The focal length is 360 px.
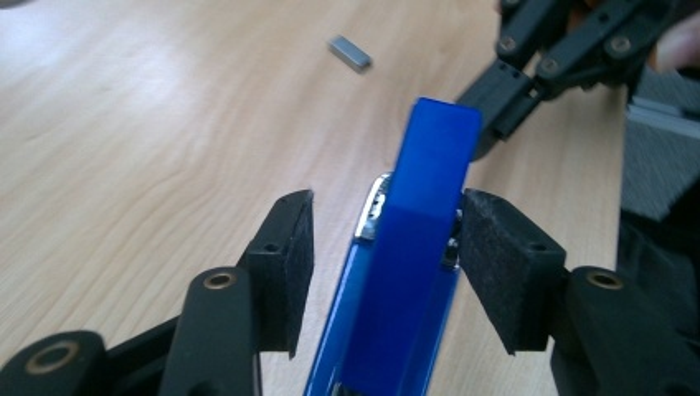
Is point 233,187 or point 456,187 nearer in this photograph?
point 456,187

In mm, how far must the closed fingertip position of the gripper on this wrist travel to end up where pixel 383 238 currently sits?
11

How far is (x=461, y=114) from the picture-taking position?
0.122 meters

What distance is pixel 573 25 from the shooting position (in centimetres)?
15.0

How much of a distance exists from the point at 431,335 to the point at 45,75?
326 mm

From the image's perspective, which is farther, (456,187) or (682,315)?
(682,315)

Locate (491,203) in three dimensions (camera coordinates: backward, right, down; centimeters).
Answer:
(-9.0, 3.5, 0.1)

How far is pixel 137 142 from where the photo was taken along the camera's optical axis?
0.234 meters

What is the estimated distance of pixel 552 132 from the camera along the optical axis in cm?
23.4

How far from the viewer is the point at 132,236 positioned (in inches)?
7.90

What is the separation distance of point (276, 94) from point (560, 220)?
199 millimetres

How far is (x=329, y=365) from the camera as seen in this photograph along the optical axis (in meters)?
0.155

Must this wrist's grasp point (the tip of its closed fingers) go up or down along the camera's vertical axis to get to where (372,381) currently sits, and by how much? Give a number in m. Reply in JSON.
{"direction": "down", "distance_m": 0.059}

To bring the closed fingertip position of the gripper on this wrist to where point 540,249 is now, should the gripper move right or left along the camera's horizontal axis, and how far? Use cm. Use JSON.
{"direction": "right", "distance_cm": 2.8}

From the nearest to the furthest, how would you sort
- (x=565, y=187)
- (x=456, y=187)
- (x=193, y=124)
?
(x=456, y=187) → (x=565, y=187) → (x=193, y=124)

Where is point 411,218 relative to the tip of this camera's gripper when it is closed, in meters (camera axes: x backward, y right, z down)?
(-0.006, 0.011, -0.001)

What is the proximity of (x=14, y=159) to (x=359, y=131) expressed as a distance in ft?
0.730

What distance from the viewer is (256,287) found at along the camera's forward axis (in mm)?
73

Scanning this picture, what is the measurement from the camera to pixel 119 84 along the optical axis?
26.2cm

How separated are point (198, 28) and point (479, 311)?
295mm

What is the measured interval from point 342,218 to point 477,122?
0.338 ft

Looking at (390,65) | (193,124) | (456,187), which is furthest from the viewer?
(390,65)

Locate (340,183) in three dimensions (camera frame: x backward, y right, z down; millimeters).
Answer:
(-216, -6, -9)

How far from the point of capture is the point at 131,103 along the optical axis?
0.827 feet

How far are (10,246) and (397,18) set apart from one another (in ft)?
0.995

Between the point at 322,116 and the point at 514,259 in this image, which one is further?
the point at 322,116

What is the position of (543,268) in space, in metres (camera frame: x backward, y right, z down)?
(-0.068, 0.037, 0.013)
